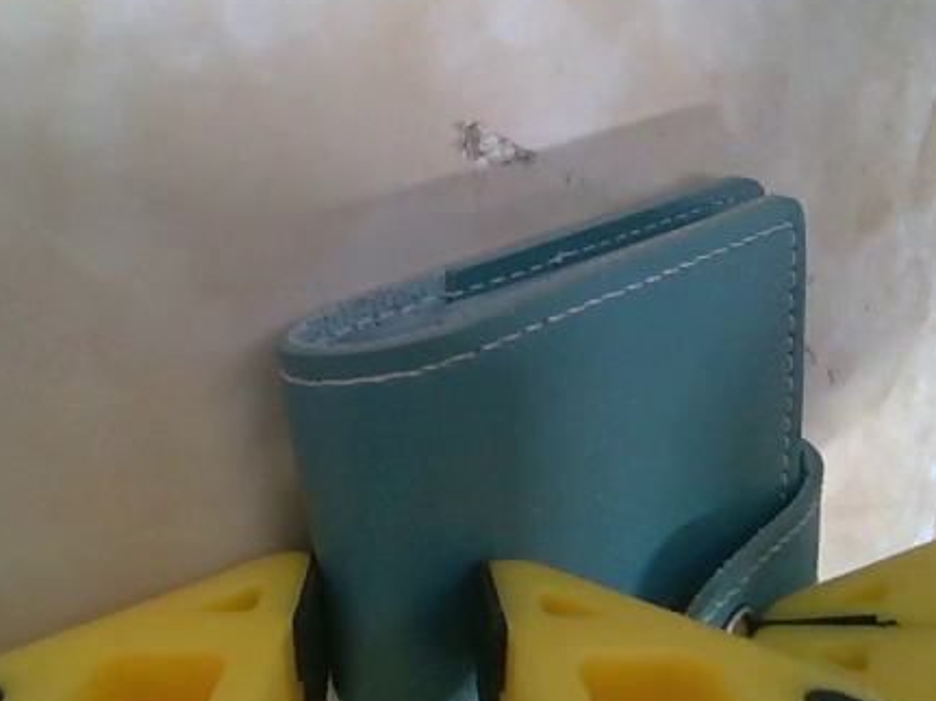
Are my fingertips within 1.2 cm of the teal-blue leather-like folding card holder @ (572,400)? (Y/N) N.
